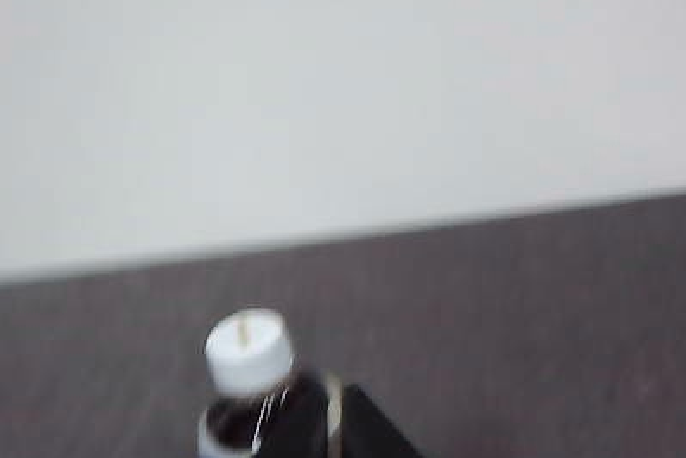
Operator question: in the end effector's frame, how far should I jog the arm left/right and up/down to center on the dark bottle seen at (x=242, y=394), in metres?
The sideways and vertical offset from the gripper's axis to the dark bottle seen at (x=242, y=394) is 0.032 metres to the left and 0.083 metres down.
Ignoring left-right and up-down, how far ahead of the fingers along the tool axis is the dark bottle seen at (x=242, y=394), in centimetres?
The along-axis distance from the fingertips to the dark bottle seen at (x=242, y=394) works out to 13.2 centimetres.
